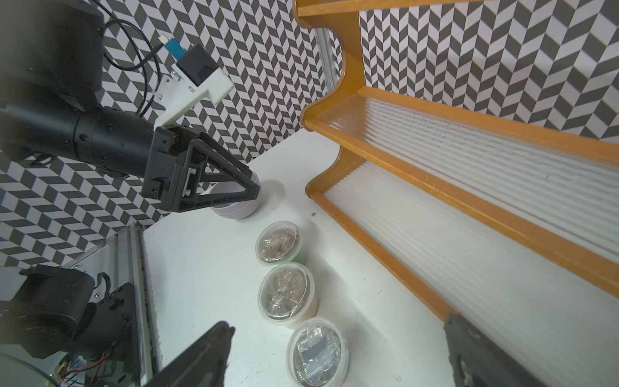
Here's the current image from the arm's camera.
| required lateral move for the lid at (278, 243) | Left. |
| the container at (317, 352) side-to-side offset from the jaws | 1.1 centimetres to the left. |
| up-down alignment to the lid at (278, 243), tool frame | 12.2 centimetres down. |
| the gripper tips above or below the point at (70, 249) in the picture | Below. |
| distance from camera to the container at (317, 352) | 23.8 centimetres. |
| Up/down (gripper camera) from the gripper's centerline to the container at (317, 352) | Down. |
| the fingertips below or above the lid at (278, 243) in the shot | Below. |
